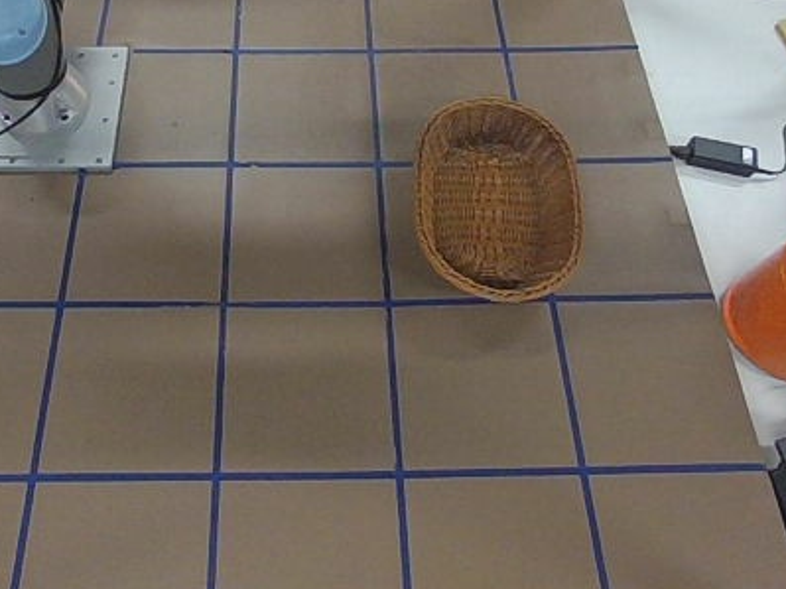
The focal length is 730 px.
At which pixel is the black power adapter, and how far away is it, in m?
(698, 150), 1.263 m
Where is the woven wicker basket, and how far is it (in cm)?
(499, 199), 112.6 cm
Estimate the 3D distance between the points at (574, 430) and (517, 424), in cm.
7.6
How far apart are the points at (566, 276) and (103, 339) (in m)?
0.66
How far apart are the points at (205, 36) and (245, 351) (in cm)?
59.4
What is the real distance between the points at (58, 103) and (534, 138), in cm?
75.8
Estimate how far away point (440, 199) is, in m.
1.13
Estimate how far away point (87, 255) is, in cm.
110.8
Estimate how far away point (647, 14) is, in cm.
144.3
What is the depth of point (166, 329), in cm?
104.7
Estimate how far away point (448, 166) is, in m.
1.16
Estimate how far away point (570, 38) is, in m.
1.31
